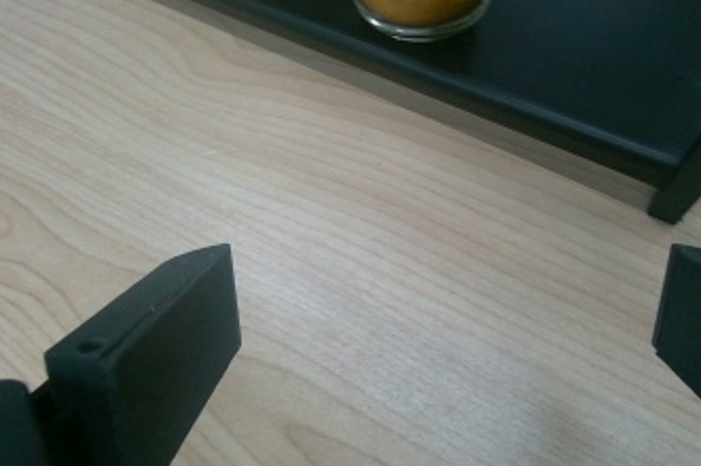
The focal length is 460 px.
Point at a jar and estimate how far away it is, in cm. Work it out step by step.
Pixel: (422, 1)
Edge pixels: (356, 9), (486, 9)
Apparent size = 486 − 356 = 130 px
Actual size ≈ 5.1 cm
Distance from the camera = focal length × actual size / apparent size = 460 × 5.1 / 130 = 18.0 cm
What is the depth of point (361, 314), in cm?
13.1
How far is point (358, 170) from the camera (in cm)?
16.0
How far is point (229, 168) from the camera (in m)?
0.161
